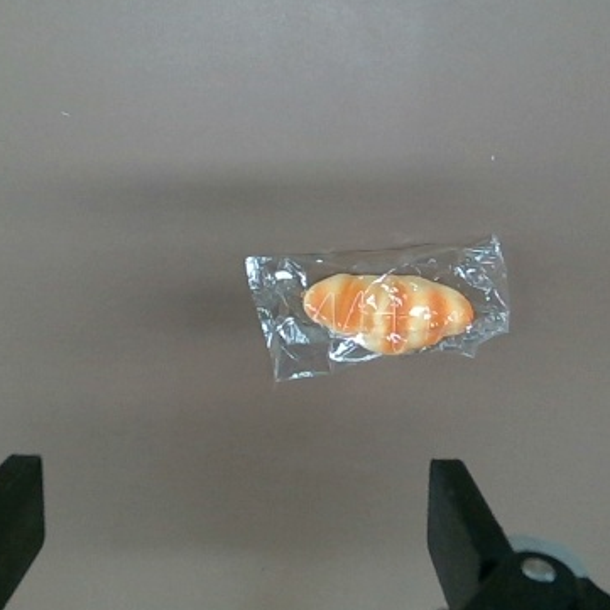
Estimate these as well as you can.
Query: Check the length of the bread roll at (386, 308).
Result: 5.1 inches.
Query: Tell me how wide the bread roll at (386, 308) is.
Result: 2.4 inches.
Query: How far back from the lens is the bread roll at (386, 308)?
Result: 19.7 inches.
